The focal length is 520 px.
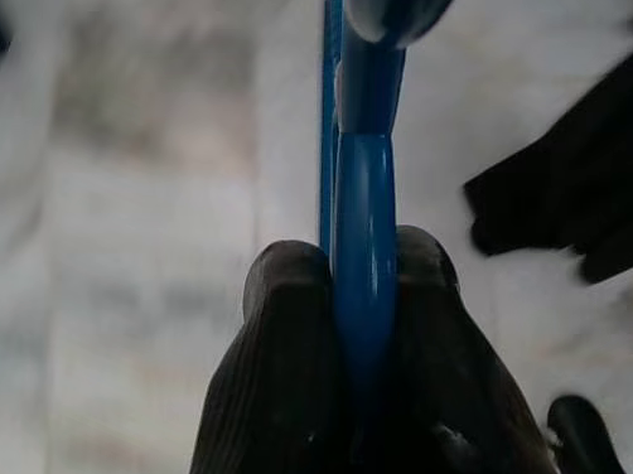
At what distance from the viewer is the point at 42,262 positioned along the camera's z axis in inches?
27.57

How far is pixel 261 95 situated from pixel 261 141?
0.078 meters

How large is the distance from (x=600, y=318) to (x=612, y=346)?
3.7 cm

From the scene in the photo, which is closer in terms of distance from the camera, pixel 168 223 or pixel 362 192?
pixel 362 192

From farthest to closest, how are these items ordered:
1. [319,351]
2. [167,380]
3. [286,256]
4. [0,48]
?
[0,48] > [167,380] > [286,256] > [319,351]

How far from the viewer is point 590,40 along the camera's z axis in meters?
0.833

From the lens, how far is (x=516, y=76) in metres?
0.817

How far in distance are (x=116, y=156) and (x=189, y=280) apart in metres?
0.224

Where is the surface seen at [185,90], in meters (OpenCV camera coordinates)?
(-0.199, -0.224, 0.770)

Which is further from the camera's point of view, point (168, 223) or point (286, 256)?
point (168, 223)

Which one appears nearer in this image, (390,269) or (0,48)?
(390,269)

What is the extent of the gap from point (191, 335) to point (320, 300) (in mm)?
637

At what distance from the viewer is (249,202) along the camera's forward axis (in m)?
0.716

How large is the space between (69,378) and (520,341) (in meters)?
0.593

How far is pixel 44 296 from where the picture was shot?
68.7cm

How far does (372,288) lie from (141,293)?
668mm

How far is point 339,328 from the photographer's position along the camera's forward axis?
6.9cm

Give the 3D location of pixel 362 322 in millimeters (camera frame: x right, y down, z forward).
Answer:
(6, 11, 68)

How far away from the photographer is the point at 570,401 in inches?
25.10

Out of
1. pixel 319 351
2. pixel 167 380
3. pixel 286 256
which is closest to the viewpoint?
pixel 319 351

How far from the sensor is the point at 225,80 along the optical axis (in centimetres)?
77.2

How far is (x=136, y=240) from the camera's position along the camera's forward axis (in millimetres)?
704

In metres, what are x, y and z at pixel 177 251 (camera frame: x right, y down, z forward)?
(-0.192, 0.020, 0.699)
